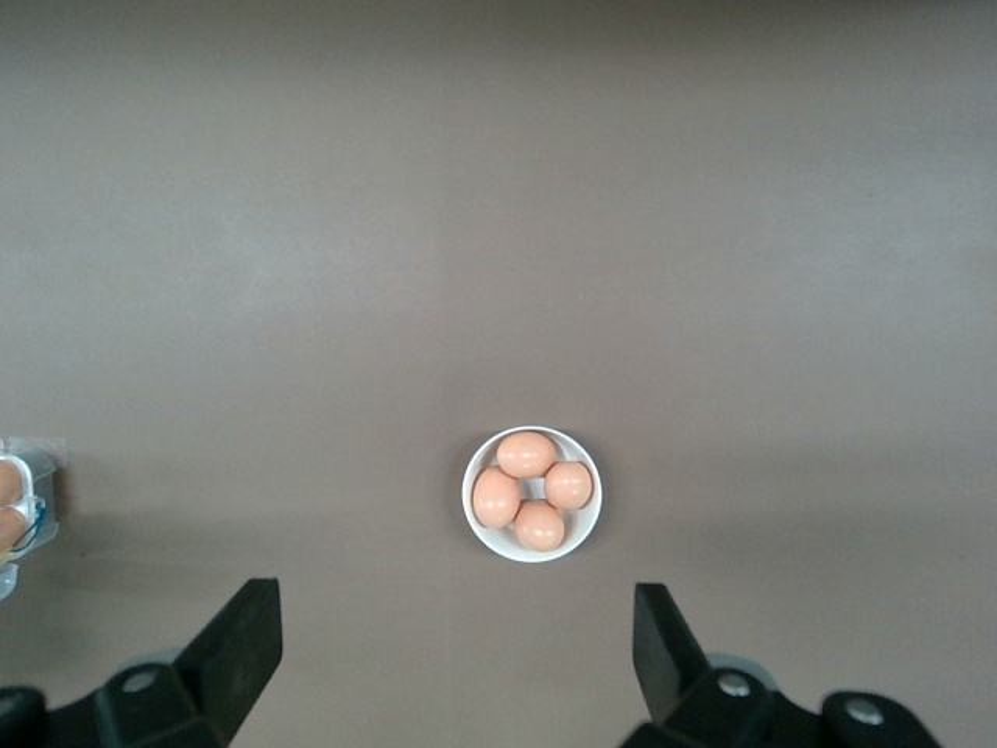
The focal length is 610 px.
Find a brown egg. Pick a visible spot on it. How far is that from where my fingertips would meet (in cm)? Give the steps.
Where the fingertips would meet: at (462, 596), depth ≈ 16.4 cm
Brown egg: at (527, 452), depth ≈ 51.5 cm
Forward = object depth - fingertip depth = 51.5 - 16.4 = 35.1 cm
Right of the fingertips ≈ 3.2 cm
Down from the fingertips ≈ 0.5 cm
Distance = √(forward² + right² + down²) = √(35.1² + 3.2² + 0.5²) = 35.2 cm
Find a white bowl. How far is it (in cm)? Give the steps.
Pixel: (500, 538)
Edges: (463, 493), (602, 493)
Apparent size = 602 - 463 = 139 px
Physical size ≈ 12.0 cm
Distance from the camera = focal length · physical size / apparent size = 610 · 12.0 / 139 = 52.7 cm
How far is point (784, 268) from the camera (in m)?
0.534
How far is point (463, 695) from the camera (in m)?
0.585
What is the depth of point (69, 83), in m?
0.556
